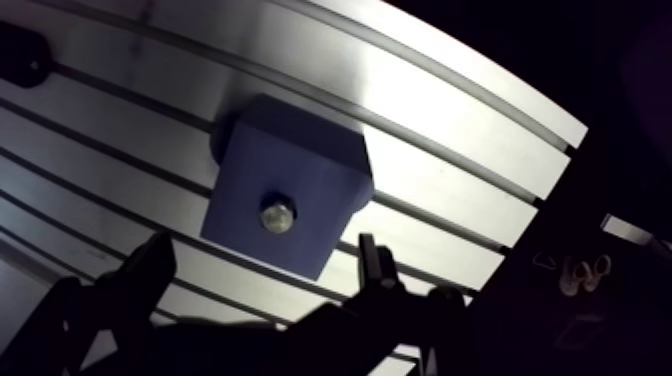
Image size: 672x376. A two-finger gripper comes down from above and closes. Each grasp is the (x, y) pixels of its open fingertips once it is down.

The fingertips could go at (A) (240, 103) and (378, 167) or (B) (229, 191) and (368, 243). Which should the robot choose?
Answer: A

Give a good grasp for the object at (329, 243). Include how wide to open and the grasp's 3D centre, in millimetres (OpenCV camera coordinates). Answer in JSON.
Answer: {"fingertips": [[212, 163], [355, 220]], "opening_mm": 90, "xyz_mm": [-27, -3, 220]}

